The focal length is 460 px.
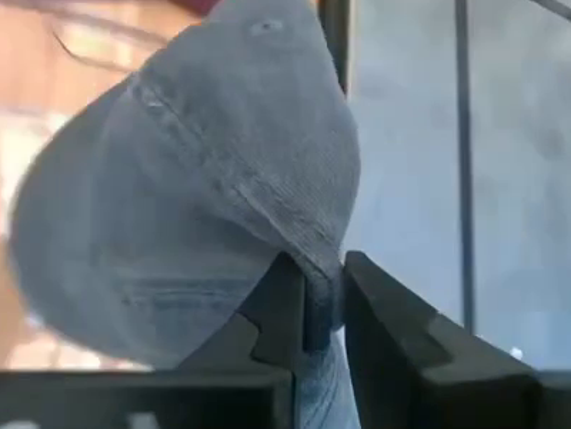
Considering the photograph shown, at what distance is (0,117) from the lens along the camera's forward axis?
0.862 feet

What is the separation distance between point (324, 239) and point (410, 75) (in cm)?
175.4

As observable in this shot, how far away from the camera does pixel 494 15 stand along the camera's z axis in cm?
202.0

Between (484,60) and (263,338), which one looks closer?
(263,338)

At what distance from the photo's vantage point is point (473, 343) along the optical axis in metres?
0.07

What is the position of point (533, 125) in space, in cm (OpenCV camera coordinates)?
(110.6, -40.0, 209.6)

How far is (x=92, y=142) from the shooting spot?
0.416 ft

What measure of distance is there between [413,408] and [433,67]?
189.9cm

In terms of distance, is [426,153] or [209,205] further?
[426,153]

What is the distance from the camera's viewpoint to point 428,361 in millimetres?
62

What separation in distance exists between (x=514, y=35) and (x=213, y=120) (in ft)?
7.79

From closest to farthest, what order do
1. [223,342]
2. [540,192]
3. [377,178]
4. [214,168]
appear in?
1. [223,342]
2. [214,168]
3. [377,178]
4. [540,192]

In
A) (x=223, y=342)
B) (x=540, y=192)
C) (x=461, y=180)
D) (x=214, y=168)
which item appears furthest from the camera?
(x=540, y=192)

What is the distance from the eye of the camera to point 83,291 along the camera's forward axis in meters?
0.13

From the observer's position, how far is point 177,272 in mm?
120

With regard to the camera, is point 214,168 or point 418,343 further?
point 214,168

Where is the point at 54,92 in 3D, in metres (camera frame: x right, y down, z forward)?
(-0.143, -0.075, 0.280)

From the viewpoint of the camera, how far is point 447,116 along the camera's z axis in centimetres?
179.7

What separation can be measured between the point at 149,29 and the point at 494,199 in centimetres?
184.4

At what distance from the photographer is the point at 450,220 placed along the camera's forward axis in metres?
1.75

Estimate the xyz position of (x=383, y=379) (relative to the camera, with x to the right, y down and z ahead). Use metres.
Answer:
(0.015, 0.026, 0.073)

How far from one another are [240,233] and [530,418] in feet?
0.24

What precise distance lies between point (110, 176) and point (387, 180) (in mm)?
1536
